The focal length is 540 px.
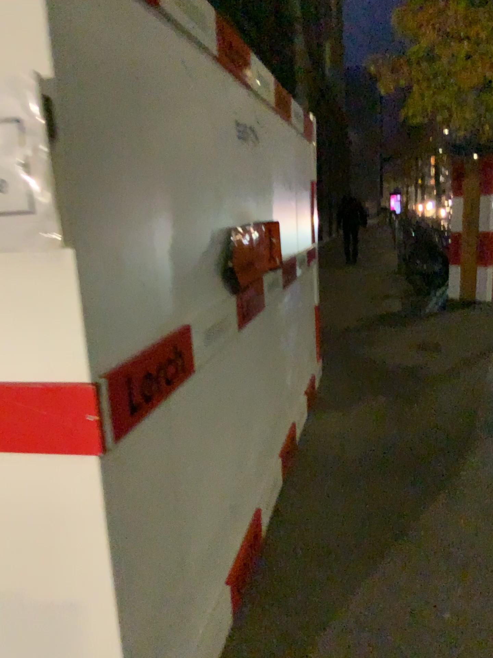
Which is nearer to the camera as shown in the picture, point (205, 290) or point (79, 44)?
point (79, 44)

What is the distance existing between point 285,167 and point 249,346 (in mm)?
1270

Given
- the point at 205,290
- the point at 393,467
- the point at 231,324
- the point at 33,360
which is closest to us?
the point at 33,360

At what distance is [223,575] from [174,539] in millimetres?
457

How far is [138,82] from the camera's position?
130 centimetres

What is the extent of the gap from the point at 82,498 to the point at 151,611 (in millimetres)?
503

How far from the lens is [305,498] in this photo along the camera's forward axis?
9.08ft

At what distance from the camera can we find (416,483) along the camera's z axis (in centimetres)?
286

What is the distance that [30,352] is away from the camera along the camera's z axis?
3.64ft

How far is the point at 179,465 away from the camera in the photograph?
62.5 inches

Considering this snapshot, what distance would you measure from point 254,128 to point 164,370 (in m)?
1.46

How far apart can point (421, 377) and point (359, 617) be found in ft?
9.56

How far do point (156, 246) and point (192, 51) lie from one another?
28.3 inches

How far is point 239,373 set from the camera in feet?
7.38

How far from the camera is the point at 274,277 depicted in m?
3.23

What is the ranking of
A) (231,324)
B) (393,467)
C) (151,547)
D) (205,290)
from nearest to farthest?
(151,547), (205,290), (231,324), (393,467)

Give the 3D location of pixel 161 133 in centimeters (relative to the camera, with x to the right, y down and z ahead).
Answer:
(-22, -50, 145)

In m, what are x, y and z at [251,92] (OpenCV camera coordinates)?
(0.03, -1.03, 2.44)

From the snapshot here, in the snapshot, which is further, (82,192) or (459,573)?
(459,573)

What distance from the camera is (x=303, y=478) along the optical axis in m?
2.99

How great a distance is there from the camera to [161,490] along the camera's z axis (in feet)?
4.79

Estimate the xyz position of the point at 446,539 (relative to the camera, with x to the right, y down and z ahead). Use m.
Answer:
(0.88, 0.96, 2.38)

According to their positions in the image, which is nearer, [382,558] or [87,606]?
[87,606]
